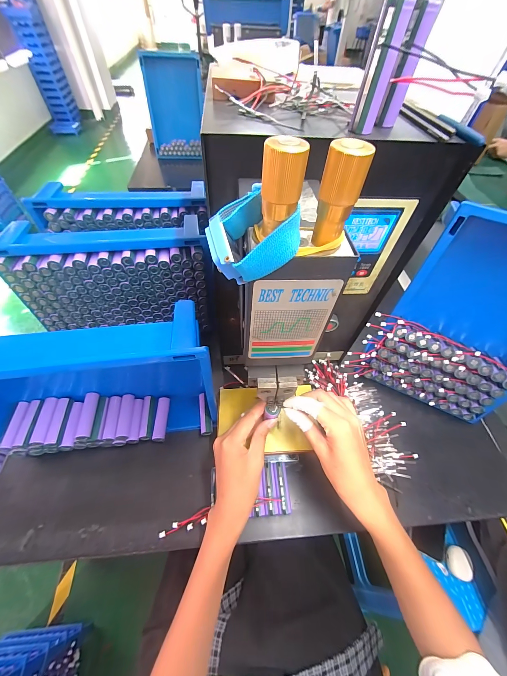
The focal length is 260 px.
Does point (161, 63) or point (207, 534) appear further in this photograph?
point (161, 63)

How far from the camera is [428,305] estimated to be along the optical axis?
0.440 metres

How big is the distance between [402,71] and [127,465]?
0.529 m

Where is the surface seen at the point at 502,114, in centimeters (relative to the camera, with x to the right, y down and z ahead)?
(90.1, -80.9, 92.9)

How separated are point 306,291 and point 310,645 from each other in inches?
19.87

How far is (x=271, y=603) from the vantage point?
40.1cm

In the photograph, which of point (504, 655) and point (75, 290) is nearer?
point (75, 290)

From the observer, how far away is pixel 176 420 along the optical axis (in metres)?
0.424

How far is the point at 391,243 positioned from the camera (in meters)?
0.295

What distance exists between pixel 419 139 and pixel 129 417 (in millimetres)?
474

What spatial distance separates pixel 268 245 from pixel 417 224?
0.727ft

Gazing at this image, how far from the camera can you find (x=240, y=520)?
287mm

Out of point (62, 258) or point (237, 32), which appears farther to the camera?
point (237, 32)

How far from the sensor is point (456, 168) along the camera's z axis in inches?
9.03

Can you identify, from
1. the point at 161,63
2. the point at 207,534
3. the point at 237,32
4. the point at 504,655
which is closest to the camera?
the point at 207,534

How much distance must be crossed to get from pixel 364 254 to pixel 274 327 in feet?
0.568

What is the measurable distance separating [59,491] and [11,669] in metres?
0.507

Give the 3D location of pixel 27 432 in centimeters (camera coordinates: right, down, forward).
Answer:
(-31.2, 13.0, 35.5)

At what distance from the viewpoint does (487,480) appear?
16.08 inches

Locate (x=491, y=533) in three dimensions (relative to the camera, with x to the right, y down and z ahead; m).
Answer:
(0.523, 0.430, 0.566)

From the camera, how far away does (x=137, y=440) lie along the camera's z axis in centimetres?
39.0

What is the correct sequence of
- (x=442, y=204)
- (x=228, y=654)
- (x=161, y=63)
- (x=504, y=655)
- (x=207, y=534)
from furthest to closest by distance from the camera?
(x=161, y=63) → (x=504, y=655) → (x=228, y=654) → (x=207, y=534) → (x=442, y=204)

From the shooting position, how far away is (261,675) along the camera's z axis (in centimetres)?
35.6
